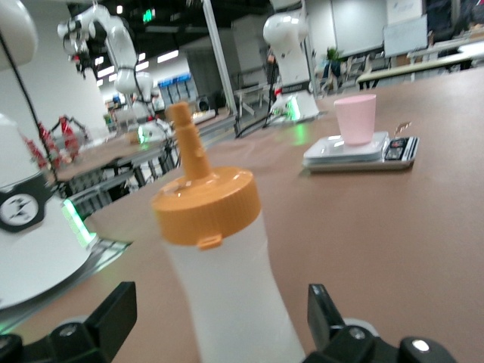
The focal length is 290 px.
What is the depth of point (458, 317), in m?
0.22
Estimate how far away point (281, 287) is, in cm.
29.7
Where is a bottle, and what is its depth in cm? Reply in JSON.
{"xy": [227, 265], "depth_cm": 13.3}
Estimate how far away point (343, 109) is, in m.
0.54
